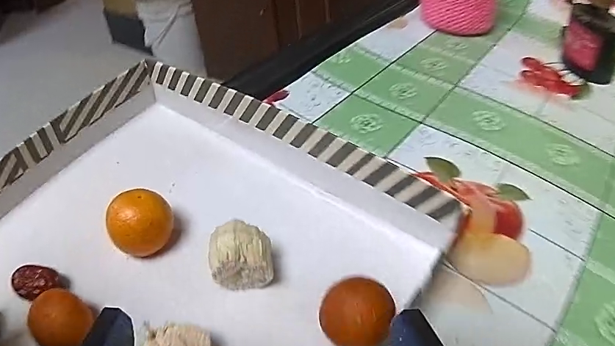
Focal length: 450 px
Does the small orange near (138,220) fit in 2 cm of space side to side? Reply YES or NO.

NO

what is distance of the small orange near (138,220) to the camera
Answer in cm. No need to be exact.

21 cm

